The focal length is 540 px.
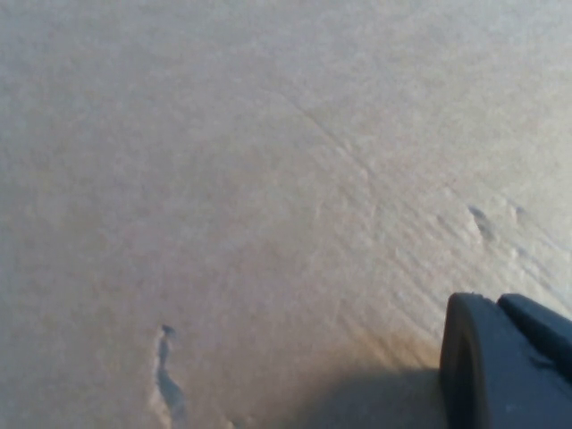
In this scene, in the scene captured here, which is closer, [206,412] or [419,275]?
[206,412]

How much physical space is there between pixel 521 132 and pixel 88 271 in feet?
0.47

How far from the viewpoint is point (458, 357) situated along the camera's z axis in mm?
105

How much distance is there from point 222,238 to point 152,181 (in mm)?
25

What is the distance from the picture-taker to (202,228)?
13.8cm

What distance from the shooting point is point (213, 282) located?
0.13 m

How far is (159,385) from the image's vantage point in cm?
11.4

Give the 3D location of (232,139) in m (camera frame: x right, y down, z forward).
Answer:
(-0.014, -0.024, 0.158)

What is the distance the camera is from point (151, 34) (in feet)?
0.59

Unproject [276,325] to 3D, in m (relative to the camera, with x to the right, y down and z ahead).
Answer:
(-0.001, 0.024, 0.126)

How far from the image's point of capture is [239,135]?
15.9cm

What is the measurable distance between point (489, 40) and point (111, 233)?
16.2 cm

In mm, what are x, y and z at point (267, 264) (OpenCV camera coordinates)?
(-3, 11, 135)

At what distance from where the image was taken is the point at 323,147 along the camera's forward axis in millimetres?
162

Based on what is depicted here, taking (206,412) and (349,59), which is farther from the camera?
(349,59)

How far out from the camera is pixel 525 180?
169mm

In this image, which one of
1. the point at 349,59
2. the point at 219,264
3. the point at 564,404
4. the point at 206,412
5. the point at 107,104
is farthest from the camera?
the point at 349,59

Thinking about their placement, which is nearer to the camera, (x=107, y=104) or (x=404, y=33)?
(x=107, y=104)

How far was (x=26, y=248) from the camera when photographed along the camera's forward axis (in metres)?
0.13

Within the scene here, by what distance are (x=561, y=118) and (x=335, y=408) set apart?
0.449 feet

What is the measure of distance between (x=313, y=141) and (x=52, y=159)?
0.07 m

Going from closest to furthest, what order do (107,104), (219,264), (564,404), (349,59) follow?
(564,404), (219,264), (107,104), (349,59)

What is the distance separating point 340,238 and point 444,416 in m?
0.05
